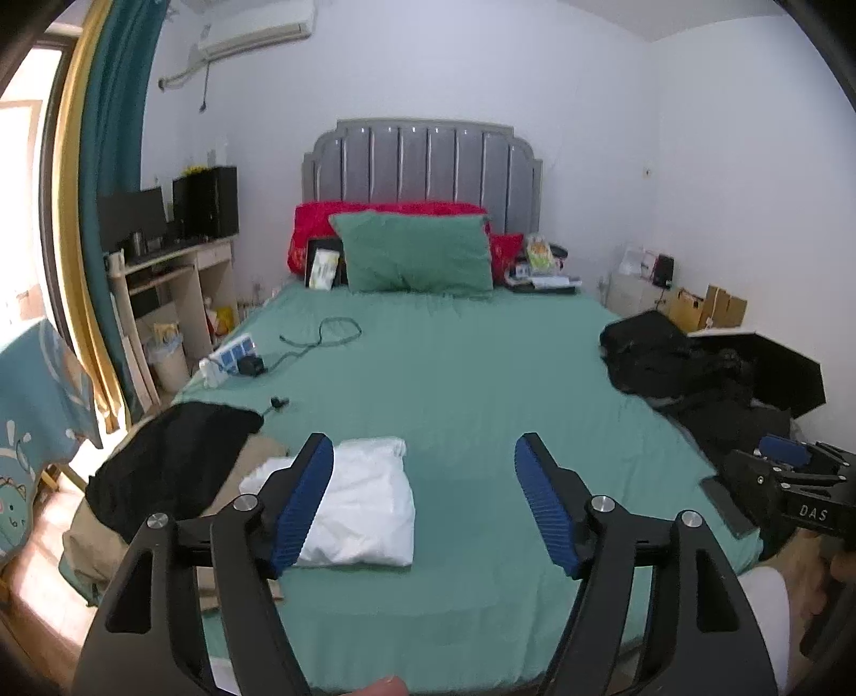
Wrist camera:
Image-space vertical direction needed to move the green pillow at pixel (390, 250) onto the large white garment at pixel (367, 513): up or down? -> Down
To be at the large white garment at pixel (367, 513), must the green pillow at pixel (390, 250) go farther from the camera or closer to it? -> Closer
